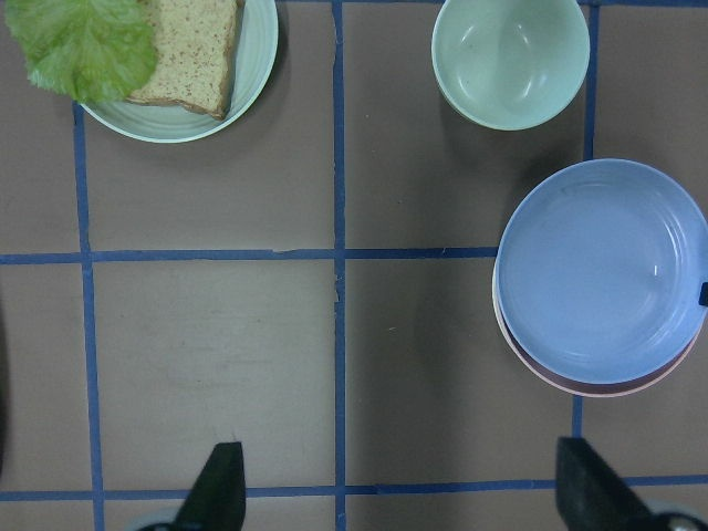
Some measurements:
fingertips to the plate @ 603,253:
42cm.
